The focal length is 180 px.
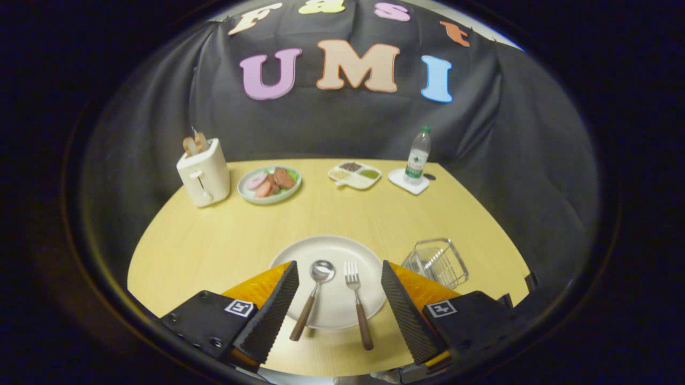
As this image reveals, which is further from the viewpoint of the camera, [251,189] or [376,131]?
[376,131]

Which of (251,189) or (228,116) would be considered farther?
(228,116)

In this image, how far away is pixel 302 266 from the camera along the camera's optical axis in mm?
299

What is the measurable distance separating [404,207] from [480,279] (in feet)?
1.02

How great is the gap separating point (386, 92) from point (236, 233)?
0.83 metres

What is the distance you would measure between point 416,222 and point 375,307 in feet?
0.92

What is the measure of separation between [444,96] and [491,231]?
0.75m

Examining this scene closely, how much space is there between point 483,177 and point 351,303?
123.3 cm

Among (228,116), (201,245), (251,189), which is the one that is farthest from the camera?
(228,116)

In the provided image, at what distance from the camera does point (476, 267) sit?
29.3 cm

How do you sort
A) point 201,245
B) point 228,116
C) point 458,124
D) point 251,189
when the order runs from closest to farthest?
point 201,245 < point 251,189 < point 228,116 < point 458,124

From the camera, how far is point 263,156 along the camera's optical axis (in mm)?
767

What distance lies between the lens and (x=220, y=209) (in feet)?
1.37

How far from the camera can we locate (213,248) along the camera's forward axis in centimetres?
30.3

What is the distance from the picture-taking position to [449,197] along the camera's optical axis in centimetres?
54.7

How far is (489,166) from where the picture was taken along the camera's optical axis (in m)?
0.87

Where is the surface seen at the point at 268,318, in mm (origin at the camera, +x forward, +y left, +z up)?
(61, 39, -69)

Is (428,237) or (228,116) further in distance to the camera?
(228,116)

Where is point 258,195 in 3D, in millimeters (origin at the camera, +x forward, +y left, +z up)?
(458, 251, 12)

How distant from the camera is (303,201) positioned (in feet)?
1.58

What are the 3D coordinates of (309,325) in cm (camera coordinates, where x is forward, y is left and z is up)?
(19.1, 5.6, -21.7)

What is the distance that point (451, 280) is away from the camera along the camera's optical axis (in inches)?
10.55

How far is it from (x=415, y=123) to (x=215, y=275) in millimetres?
973
